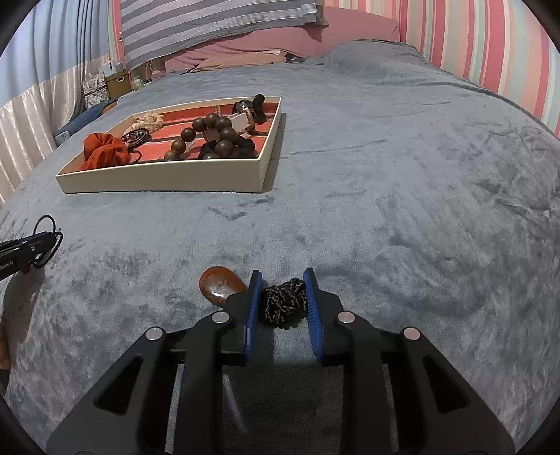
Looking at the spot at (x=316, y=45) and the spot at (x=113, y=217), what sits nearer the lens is the spot at (x=113, y=217).
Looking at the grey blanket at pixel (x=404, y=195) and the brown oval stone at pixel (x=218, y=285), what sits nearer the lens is the brown oval stone.
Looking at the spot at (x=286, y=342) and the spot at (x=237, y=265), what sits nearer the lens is the spot at (x=286, y=342).
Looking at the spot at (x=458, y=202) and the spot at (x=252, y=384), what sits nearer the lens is the spot at (x=252, y=384).
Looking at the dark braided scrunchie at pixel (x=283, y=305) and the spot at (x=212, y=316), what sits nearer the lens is the spot at (x=212, y=316).
